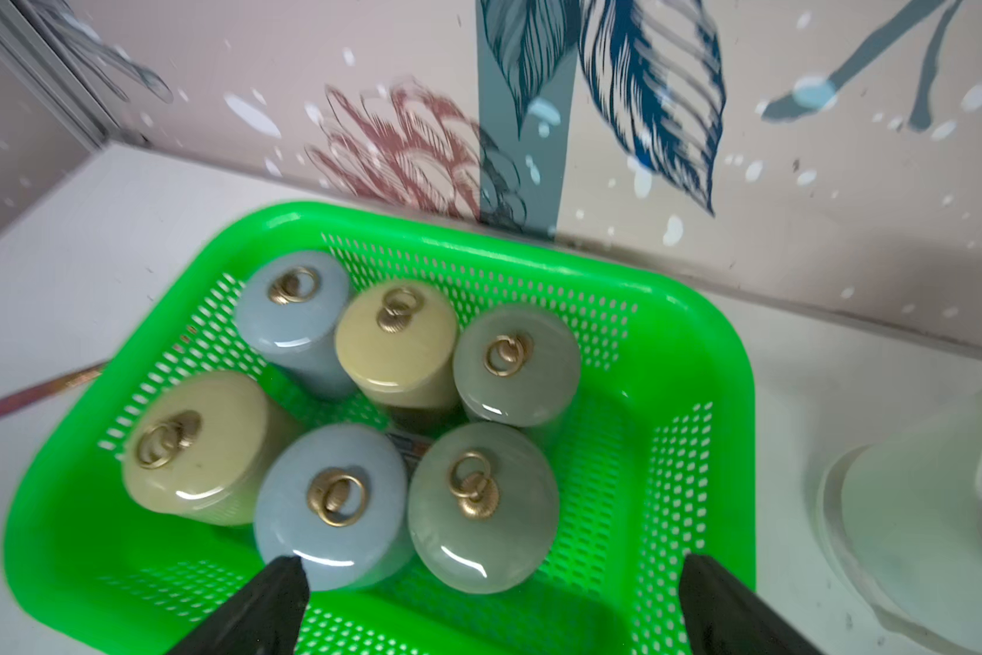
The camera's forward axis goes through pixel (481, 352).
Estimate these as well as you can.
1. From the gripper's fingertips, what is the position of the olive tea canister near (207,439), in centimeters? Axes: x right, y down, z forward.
(-15.6, -0.4, 12.3)
